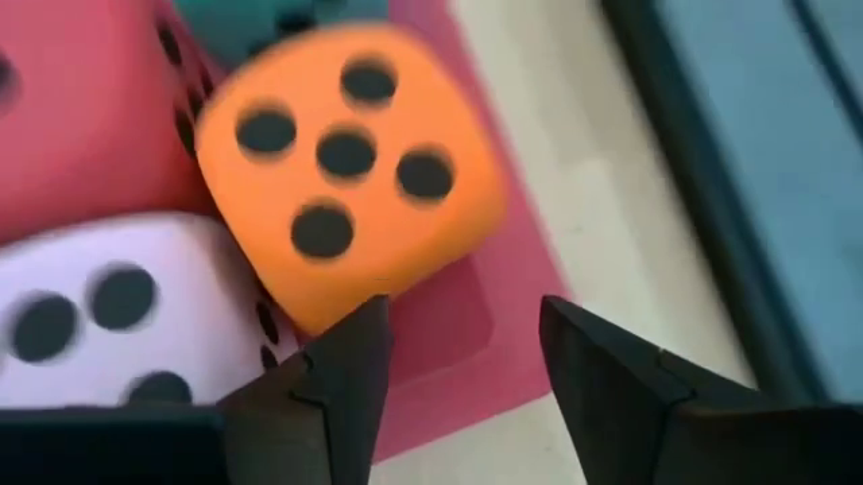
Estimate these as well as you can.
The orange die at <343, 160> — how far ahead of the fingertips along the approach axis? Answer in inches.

Approx. 1.1 inches.

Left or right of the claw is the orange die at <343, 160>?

Left.

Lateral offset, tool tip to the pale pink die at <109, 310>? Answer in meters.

Left: 0.092 meters.

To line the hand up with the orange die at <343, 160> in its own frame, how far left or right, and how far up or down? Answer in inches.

Left: 1.4 inches, up: 1.3 inches.

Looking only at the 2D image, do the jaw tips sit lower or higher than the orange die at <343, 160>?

Lower.

